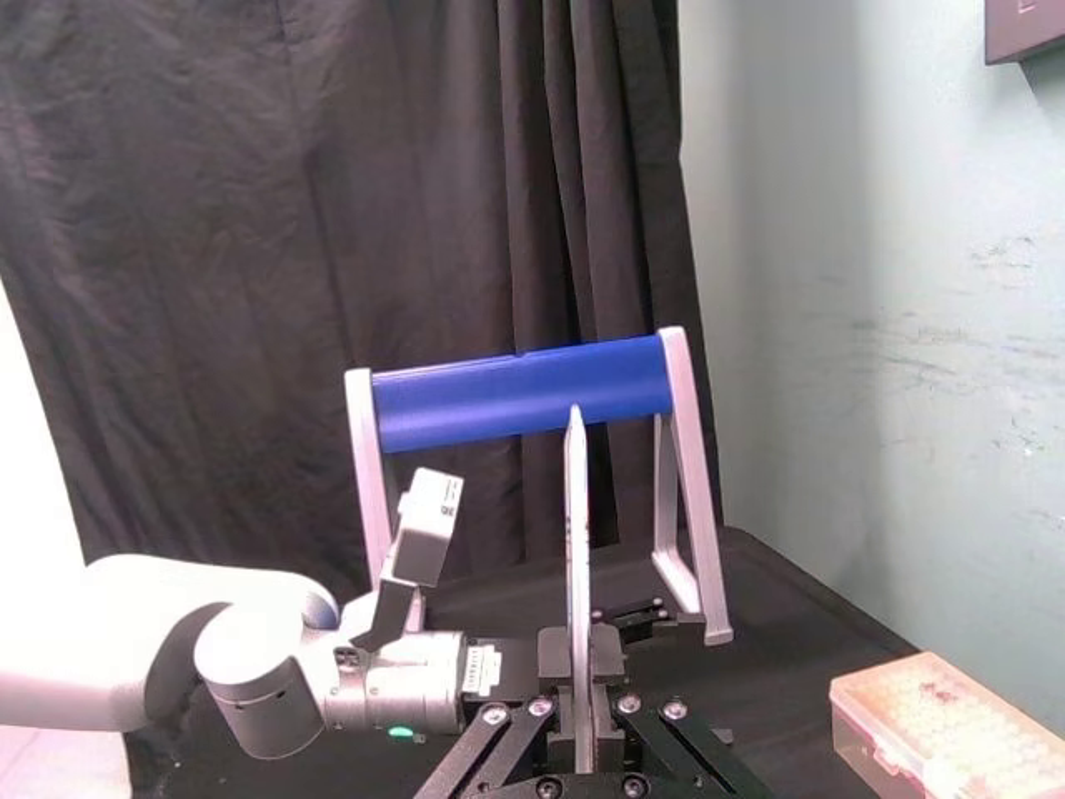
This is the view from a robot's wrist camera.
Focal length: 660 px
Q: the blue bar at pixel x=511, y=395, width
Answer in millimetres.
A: Roughly 67mm.
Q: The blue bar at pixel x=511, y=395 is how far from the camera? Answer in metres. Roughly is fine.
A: Roughly 0.57m.
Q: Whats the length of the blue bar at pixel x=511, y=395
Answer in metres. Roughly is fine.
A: Roughly 0.26m.
